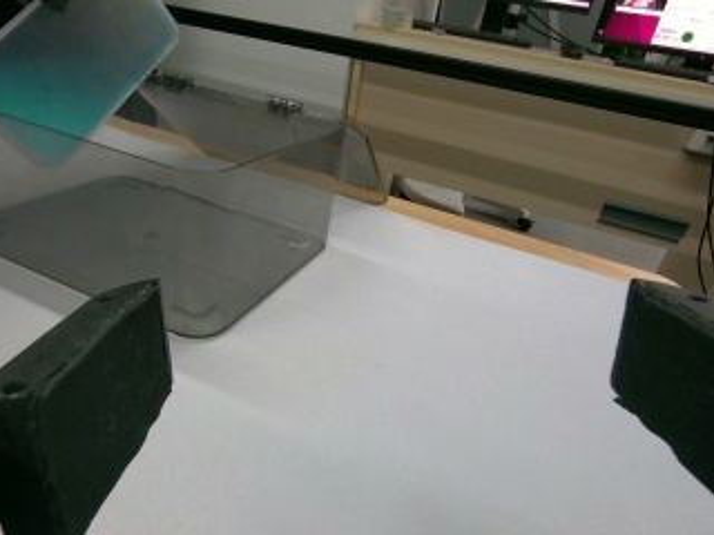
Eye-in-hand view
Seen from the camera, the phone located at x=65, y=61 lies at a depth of 29.2 centimeters.
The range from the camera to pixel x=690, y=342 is 7.5 centimeters.
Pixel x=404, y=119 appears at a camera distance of 146.0 centimeters.
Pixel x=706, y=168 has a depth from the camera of 119.7 centimeters.
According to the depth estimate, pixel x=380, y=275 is 36.1 centimeters from the camera.
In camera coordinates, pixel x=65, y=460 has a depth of 6.0 centimeters.
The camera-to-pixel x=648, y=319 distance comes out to 8.4 centimeters.
